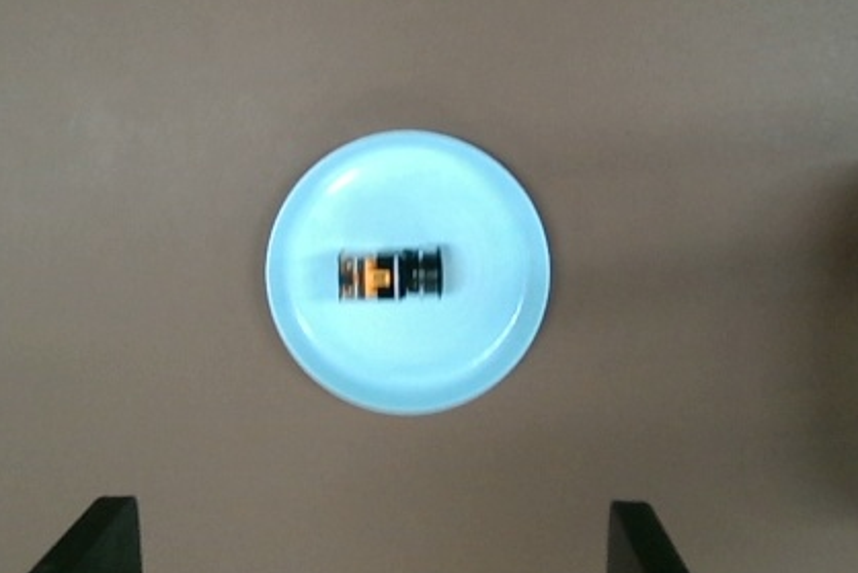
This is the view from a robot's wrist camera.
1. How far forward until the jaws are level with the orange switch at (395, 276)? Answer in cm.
35.5 cm
